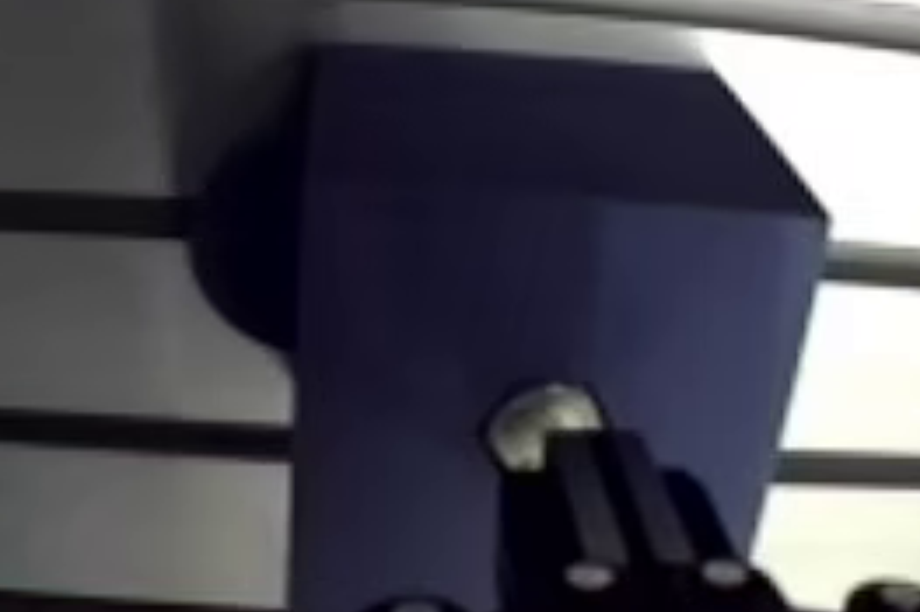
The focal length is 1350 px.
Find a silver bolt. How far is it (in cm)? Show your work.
Pixel: (540, 400)
Endpoints: (491, 454), (588, 392)
Apparent size = √((588 - 491)² + (454 - 392)²) = 115 px
Physical size ≈ 1.7 cm
Distance = focal length · physical size / apparent size = 1350 · 1.7 / 115 = 20.0 cm
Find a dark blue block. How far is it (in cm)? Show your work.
Pixel: (564, 229)
Endpoints: (300, 327), (800, 349)
Apparent size = √((800 - 300)² + (349 - 327)²) = 500 px
Physical size ≈ 7.2 cm
Distance = focal length · physical size / apparent size = 1350 · 7.2 / 500 = 19.4 cm
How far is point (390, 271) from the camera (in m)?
0.183
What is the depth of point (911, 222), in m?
0.254
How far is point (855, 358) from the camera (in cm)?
27.0
